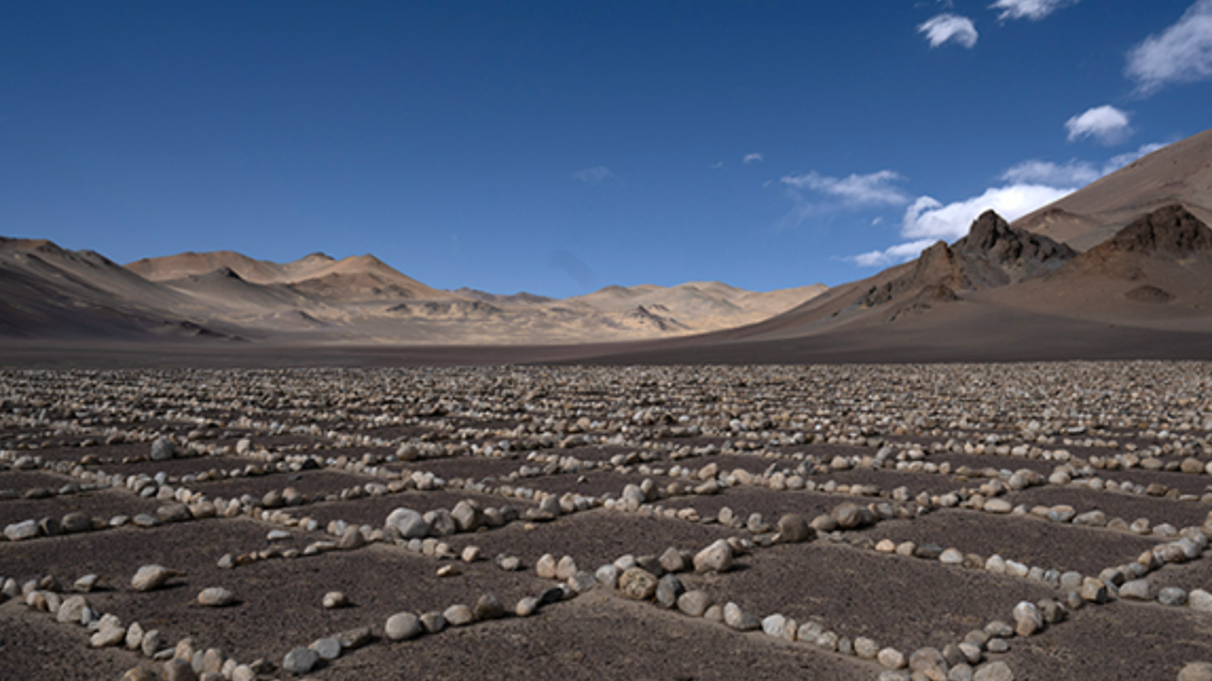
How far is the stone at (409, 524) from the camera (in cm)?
546.1
